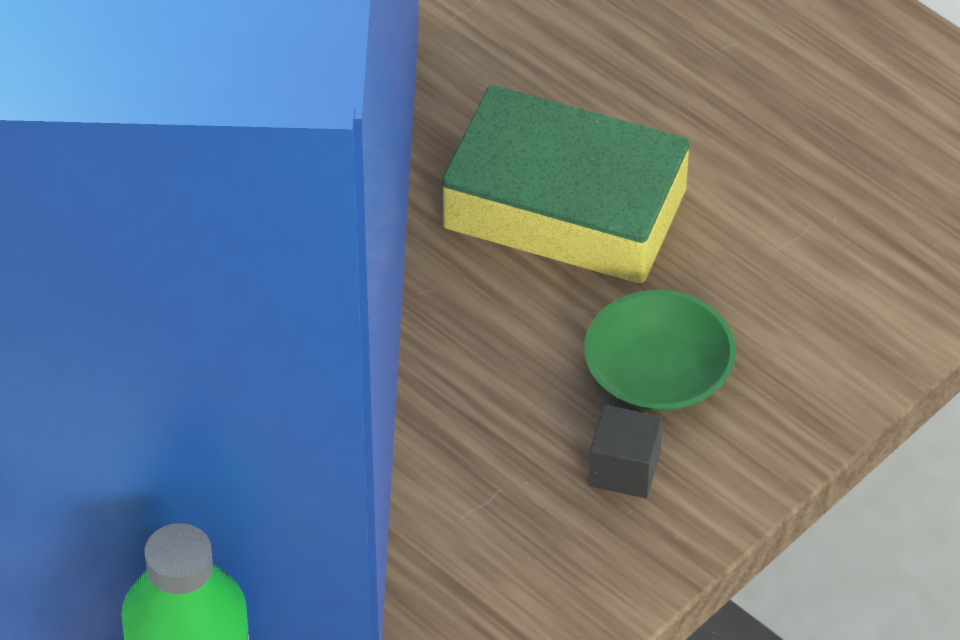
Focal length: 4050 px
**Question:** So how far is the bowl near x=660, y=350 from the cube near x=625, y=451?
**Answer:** 0.09 meters

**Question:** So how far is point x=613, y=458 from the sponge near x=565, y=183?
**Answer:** 0.17 meters

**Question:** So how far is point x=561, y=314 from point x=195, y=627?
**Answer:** 0.36 meters

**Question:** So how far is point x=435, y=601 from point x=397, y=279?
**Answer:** 0.17 meters

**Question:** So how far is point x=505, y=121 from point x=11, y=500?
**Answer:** 0.41 meters

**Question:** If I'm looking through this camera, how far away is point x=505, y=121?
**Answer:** 2.14 meters

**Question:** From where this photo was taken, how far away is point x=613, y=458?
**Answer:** 2.02 meters

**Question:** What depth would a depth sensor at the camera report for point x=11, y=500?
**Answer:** 1.86 meters

